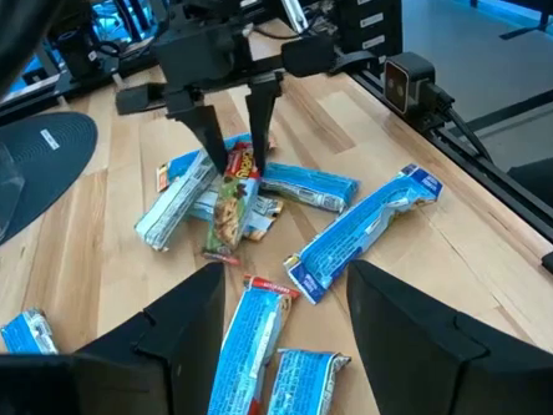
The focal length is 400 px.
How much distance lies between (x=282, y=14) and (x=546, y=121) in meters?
1.384

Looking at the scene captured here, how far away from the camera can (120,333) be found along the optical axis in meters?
0.065

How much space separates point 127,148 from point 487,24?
2.493 meters

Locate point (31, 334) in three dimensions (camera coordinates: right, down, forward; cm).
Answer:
(-18.4, 9.6, 29.0)

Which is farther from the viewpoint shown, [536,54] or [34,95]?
[536,54]

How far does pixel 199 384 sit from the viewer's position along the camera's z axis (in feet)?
0.249

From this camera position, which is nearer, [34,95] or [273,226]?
[273,226]

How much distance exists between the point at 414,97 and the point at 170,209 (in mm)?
244

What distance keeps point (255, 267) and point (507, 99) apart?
186.4cm

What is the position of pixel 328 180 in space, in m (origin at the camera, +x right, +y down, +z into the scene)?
(0.043, -0.023, 0.344)

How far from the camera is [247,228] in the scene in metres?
0.342

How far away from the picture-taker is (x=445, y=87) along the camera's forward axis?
197.0cm

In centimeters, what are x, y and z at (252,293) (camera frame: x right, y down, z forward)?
(-1.7, 5.9, 27.5)

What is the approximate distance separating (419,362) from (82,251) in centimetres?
37.9

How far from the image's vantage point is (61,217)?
0.434 meters

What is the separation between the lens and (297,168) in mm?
361

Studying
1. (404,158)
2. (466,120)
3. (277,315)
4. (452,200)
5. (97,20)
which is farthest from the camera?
(466,120)

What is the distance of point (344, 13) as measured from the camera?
0.758 meters

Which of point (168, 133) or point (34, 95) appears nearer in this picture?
point (168, 133)

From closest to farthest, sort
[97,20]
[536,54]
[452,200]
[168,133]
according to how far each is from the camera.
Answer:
[452,200], [168,133], [97,20], [536,54]

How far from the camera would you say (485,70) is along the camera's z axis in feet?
6.580

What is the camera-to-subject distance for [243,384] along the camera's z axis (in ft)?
0.748

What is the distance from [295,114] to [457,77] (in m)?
1.833
